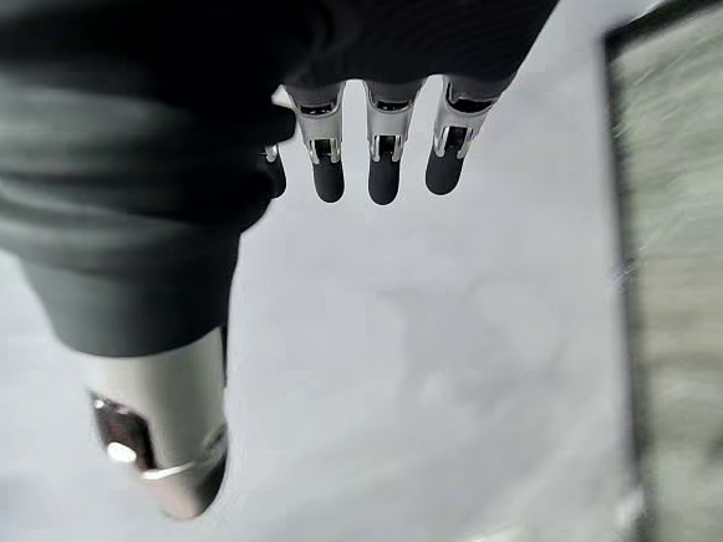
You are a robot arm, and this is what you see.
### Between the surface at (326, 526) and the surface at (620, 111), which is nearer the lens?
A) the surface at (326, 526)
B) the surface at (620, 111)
A

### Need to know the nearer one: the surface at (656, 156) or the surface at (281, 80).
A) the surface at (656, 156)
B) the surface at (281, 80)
B

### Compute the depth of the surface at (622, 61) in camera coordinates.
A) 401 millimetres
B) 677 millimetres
B

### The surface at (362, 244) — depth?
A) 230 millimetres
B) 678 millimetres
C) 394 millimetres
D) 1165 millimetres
C

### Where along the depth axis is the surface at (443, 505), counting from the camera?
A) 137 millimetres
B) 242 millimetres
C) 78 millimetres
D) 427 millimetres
D

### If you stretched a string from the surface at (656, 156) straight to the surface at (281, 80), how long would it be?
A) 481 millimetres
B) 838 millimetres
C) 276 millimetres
B

